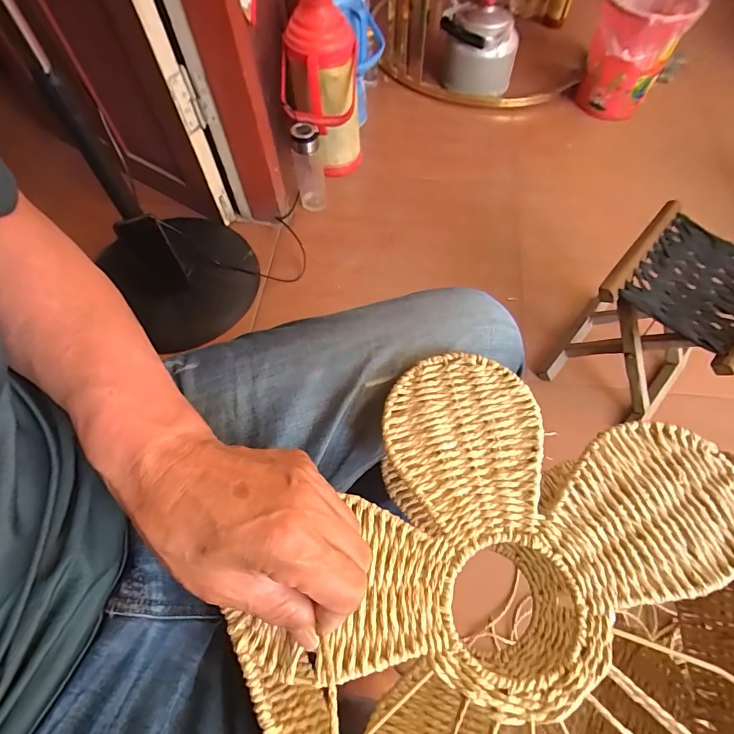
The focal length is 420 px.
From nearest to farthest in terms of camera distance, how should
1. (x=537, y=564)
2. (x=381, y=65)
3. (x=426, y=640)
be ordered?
1. (x=426, y=640)
2. (x=537, y=564)
3. (x=381, y=65)

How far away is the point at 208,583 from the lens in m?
0.215

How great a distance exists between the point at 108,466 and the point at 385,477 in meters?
0.233

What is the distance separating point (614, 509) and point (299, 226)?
39.49 inches

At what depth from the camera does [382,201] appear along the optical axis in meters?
1.087

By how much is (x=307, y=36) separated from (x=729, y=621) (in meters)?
1.150

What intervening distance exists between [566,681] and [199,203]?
3.755 ft

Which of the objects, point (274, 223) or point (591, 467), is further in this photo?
point (274, 223)

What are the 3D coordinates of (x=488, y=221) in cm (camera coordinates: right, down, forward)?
(33.2, -38.4, 113.0)

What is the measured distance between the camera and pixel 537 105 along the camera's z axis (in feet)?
4.223

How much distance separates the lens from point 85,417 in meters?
0.242

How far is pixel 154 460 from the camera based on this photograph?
228 millimetres

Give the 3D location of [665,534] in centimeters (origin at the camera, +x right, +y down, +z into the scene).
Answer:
(19.6, 11.0, 25.6)

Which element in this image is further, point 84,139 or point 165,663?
point 84,139

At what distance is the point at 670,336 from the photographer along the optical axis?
0.680 m

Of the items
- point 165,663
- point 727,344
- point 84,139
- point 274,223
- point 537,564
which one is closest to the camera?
point 165,663

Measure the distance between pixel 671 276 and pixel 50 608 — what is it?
0.841 metres

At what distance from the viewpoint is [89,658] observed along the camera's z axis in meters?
0.251

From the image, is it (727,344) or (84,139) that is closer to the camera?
(727,344)

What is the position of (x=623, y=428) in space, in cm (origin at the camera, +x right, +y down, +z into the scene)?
(18.4, 4.5, 28.5)

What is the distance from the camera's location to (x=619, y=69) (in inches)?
44.73

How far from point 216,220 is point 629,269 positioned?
0.916m

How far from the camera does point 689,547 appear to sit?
25.1cm
